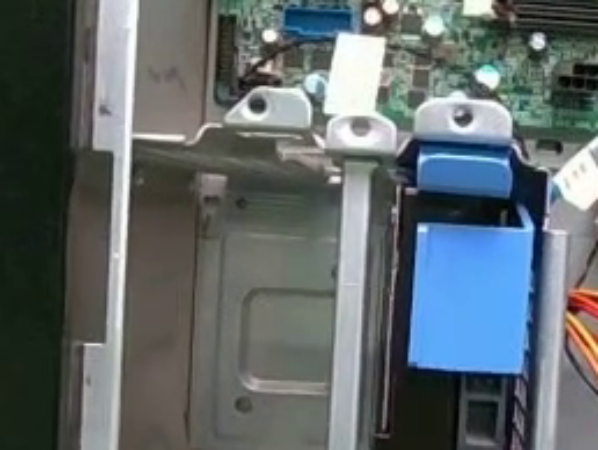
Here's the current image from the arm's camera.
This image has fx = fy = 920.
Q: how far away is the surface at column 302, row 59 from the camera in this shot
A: I'd say 11.9 in.
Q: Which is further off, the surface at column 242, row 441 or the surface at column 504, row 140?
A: The farther one is the surface at column 242, row 441.
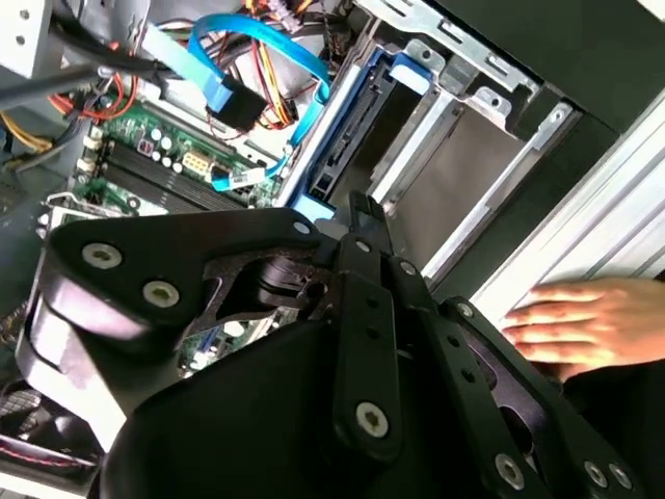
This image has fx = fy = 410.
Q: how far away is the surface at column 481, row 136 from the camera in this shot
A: I'd say 10.2 in.
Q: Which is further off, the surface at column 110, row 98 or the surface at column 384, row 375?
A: The farther one is the surface at column 110, row 98.
